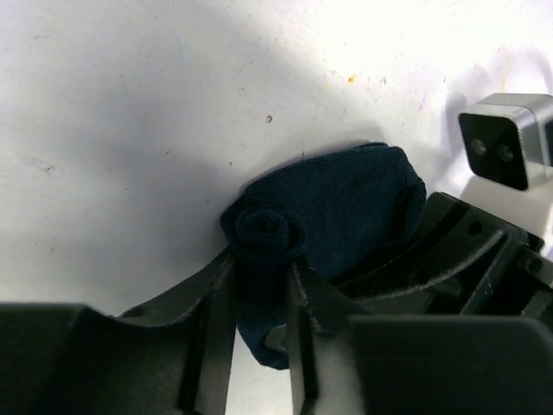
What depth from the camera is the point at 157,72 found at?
0.336 ft

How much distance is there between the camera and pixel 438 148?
210 mm

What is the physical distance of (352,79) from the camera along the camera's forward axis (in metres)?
0.147

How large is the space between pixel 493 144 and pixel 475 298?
0.257ft

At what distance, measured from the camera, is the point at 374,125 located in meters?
0.168

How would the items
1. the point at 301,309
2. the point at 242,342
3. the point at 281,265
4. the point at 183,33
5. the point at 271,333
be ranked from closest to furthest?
the point at 301,309 → the point at 183,33 → the point at 281,265 → the point at 271,333 → the point at 242,342

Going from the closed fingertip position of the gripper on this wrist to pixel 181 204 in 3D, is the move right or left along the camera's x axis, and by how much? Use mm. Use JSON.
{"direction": "left", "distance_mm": 29}

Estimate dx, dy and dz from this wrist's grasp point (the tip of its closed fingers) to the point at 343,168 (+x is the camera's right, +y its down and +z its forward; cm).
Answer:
(3.7, -3.7, 0.7)

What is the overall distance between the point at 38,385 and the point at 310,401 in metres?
0.051

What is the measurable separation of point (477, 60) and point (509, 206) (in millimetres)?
87

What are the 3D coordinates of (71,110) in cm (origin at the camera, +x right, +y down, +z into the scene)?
(-5.8, -2.8, 9.4)

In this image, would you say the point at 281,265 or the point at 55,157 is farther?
the point at 281,265

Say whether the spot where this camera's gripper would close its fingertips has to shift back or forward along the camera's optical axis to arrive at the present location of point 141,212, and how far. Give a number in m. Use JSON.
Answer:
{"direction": "back", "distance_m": 0.030}

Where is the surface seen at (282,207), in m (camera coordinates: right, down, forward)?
(0.003, -0.001, 0.147)

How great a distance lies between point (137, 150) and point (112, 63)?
0.088ft

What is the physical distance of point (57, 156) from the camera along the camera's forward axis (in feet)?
0.320

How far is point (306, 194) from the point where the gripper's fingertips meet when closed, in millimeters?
32

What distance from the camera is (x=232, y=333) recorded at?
12.7 centimetres

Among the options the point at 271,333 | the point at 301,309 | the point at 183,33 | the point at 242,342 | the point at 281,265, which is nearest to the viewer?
the point at 301,309

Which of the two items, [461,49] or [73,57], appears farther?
[461,49]

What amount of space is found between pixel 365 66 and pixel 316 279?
0.100 m

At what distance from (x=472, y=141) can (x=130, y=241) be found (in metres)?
0.179

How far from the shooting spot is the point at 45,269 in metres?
0.110

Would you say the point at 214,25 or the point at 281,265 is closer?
the point at 214,25

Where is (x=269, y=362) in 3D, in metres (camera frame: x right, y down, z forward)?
(-0.003, 0.077, 0.170)

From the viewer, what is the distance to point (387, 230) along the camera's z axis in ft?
0.590

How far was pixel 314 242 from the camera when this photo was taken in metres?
0.160
